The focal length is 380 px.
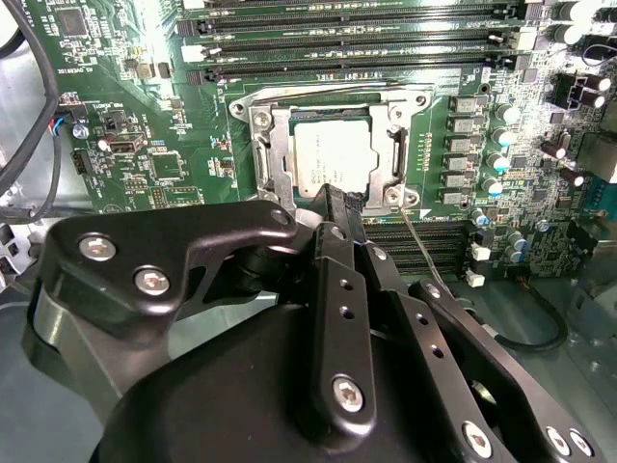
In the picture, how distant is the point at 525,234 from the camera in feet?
0.772

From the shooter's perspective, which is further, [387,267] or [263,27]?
[263,27]

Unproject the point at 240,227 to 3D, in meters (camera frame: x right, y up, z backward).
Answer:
(-0.017, 0.001, -0.099)

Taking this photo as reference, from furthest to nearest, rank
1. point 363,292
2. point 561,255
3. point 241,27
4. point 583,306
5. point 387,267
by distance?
point 561,255
point 583,306
point 241,27
point 387,267
point 363,292

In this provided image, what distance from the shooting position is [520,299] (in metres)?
0.237

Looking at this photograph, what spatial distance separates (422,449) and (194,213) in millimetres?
71

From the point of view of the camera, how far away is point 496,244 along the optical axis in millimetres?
239

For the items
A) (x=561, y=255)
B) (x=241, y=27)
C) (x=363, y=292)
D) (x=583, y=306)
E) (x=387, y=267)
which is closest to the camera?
(x=363, y=292)

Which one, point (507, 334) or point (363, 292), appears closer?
point (363, 292)

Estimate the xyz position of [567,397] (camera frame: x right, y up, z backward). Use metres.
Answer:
(0.125, -0.081, -0.181)

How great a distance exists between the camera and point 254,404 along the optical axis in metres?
0.062

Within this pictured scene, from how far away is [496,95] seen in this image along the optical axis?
194 millimetres

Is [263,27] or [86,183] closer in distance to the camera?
[263,27]

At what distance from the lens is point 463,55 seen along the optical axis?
182 millimetres

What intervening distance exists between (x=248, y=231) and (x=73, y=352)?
0.152 ft

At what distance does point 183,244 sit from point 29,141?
0.140m

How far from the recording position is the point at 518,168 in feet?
0.700

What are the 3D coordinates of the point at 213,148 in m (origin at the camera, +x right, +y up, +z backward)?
(-0.052, 0.045, -0.209)

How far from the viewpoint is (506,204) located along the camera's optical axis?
0.225 metres

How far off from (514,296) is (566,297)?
0.030m

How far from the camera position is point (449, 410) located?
6.9cm

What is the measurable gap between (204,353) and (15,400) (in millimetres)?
194

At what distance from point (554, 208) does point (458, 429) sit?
0.208m
